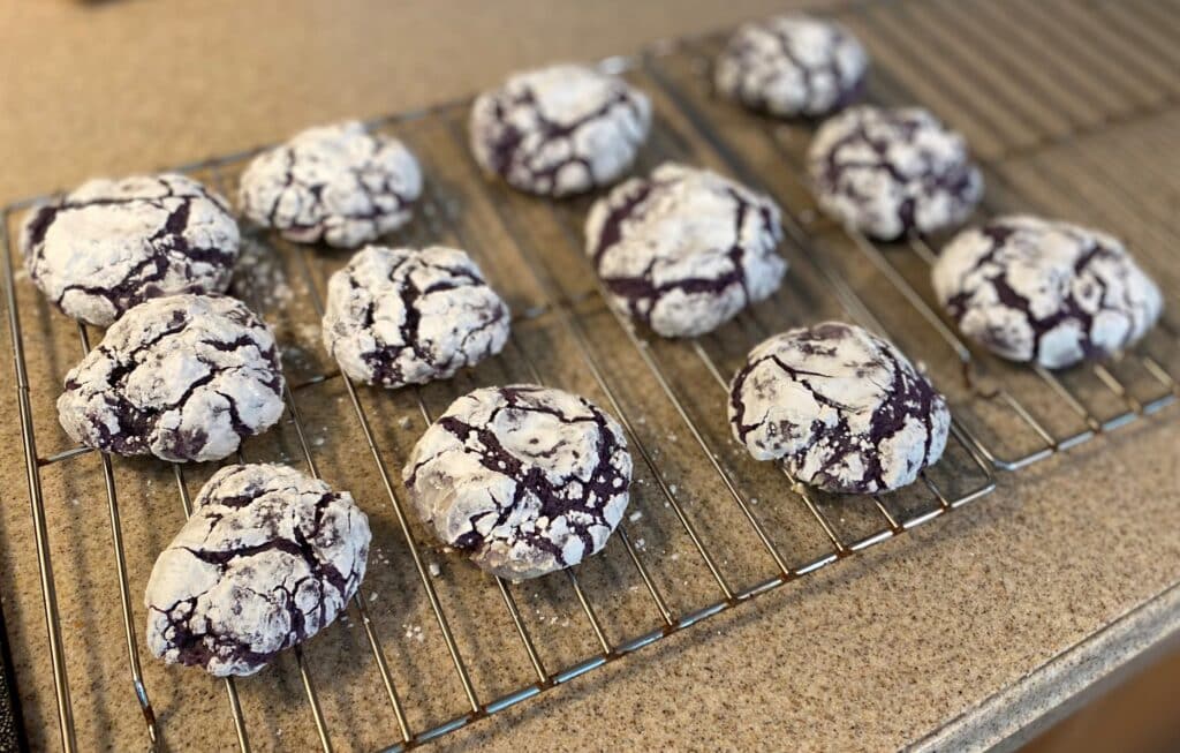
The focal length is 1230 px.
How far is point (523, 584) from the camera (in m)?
0.292
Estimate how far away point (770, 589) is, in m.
0.292
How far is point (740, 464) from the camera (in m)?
0.315
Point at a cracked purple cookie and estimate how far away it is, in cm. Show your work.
Position in the image: (1044, 292)
Opposite edges: (933, 270), (1160, 310)
Size in the image = √((1160 − 933)² + (310 − 270)²) = 230 px
Physical size ≈ 6.3 cm
Depth = focal length × physical size ÷ size in the image = 1230 × 6.3 ÷ 230 = 33.7 cm
